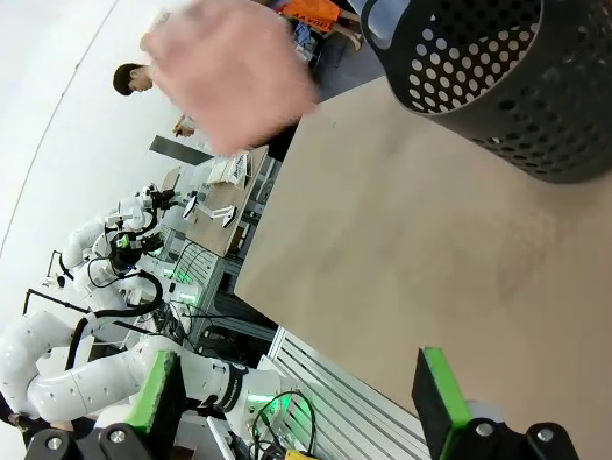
What is the true 3D distance from point (x=272, y=410) to point (x=199, y=273), in centimetres? 139.6
Point (x=589, y=16) — depth, in centimetres? 23.2
Need the farther of point (x=310, y=247) and point (x=163, y=157) from the camera. point (x=163, y=157)
